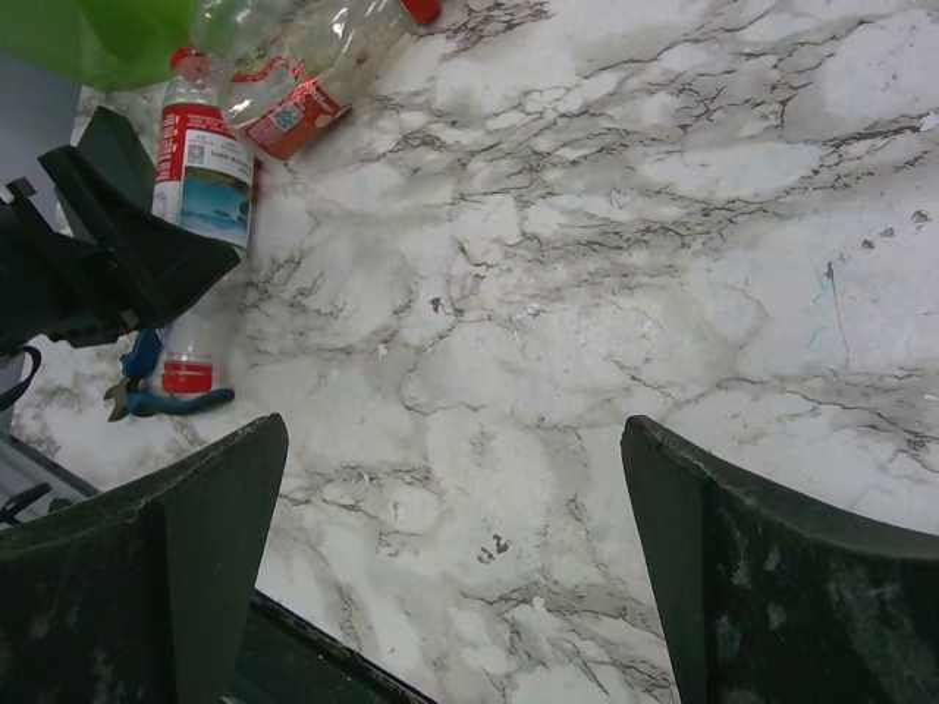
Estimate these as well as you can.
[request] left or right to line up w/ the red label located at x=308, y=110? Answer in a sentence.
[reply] Relative to the gripper, the red label located at x=308, y=110 is on the left.
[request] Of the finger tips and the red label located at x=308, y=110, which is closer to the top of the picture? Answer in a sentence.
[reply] The red label located at x=308, y=110 is closer to the top edge than the finger tips.
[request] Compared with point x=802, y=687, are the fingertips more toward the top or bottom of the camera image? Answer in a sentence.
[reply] The fingertips are nearer the top of the camera image than point x=802, y=687.
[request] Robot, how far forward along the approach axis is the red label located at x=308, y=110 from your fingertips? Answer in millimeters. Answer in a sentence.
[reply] Looking down the gripper's axis, the fingertips are behind the red label located at x=308, y=110 by 261mm.
